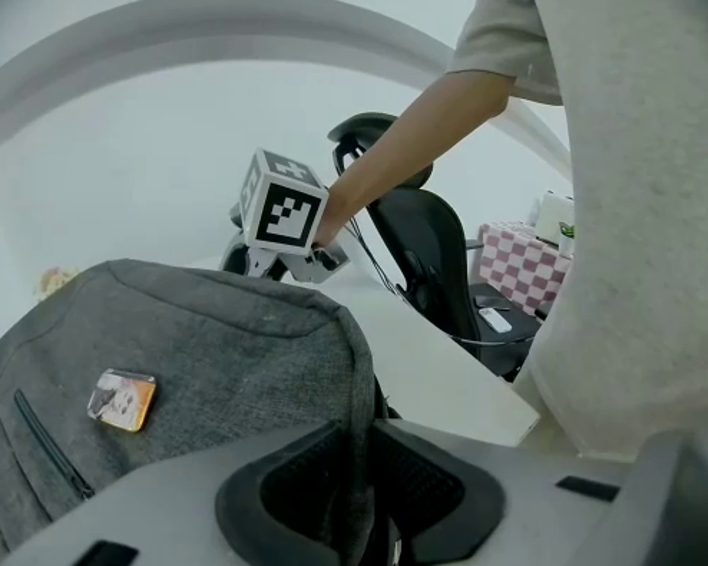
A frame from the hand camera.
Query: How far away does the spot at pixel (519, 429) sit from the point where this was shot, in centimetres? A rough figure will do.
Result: 13 cm
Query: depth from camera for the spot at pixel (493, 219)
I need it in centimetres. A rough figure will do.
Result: 128 cm
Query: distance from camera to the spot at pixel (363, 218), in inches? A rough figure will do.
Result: 33 in
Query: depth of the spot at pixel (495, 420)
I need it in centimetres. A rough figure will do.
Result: 14 cm
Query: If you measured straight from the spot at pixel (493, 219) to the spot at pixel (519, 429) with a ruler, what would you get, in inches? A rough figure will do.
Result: 59 in
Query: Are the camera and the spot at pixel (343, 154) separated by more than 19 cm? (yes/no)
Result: Yes
